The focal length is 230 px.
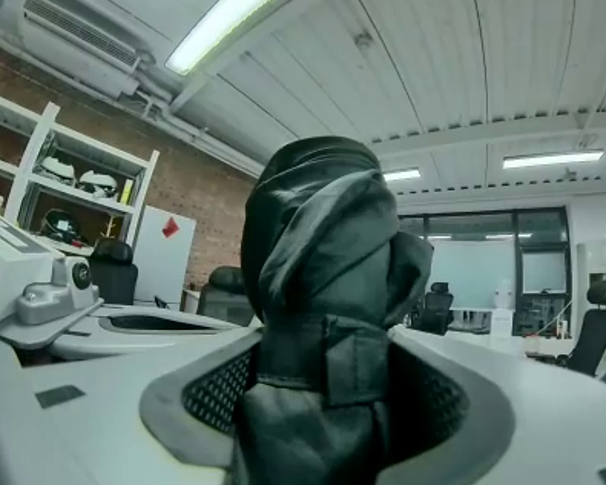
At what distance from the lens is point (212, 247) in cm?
317.8

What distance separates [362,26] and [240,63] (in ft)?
3.911

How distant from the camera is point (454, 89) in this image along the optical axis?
5.217 ft

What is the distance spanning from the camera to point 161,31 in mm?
1432

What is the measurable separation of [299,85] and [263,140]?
126.6 cm

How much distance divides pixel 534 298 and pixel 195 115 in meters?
5.939

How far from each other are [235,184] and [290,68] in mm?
1985

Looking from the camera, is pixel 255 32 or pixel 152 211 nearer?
pixel 255 32

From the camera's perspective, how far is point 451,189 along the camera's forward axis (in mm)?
3655

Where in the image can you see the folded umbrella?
(321,261)

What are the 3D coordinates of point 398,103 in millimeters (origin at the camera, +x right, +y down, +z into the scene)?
(957, -1416, 1978)

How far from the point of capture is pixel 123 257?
1.679m

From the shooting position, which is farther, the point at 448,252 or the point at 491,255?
the point at 448,252

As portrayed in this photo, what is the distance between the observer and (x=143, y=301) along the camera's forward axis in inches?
76.69

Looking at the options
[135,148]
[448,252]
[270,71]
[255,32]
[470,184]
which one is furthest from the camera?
[448,252]

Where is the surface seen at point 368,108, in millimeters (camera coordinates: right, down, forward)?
(685, -1429, 2142)

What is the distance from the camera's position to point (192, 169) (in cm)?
287.2

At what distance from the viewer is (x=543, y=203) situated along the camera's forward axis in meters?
2.683
